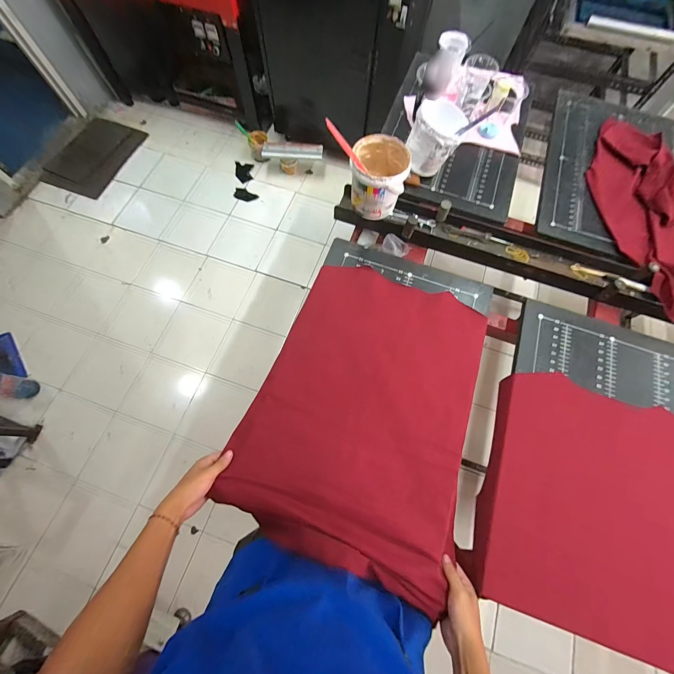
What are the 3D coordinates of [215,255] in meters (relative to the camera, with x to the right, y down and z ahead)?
(-0.742, -0.494, 1.816)

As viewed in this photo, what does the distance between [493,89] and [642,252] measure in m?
0.60

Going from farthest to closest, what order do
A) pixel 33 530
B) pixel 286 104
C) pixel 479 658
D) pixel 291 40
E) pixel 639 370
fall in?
pixel 286 104 > pixel 291 40 > pixel 33 530 > pixel 639 370 > pixel 479 658

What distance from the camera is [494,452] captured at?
2.013 ft

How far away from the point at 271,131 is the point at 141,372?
1.83m

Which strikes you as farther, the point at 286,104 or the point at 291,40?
the point at 286,104

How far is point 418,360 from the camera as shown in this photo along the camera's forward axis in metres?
0.62

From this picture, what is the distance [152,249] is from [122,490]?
1413 millimetres

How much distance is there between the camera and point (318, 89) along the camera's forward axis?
1.97m

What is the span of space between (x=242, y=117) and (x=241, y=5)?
2.174 ft

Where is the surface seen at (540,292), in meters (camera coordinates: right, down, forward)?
(1.236, -0.271, 1.810)

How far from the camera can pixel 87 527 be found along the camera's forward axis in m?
1.28

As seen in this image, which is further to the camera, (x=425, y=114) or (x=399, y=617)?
(x=425, y=114)

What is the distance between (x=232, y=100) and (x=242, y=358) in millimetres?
1931

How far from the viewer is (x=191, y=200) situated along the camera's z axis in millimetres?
1991

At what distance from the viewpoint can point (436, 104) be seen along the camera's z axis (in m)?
0.72

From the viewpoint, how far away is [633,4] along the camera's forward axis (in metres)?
1.31

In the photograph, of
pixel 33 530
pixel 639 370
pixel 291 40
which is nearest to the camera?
pixel 639 370

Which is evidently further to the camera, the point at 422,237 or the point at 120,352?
the point at 120,352

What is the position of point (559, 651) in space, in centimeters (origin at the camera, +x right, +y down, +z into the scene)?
(92.4, 130.3, 123.6)

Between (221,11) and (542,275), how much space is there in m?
2.00

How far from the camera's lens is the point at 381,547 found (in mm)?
515

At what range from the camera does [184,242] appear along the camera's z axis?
1900mm
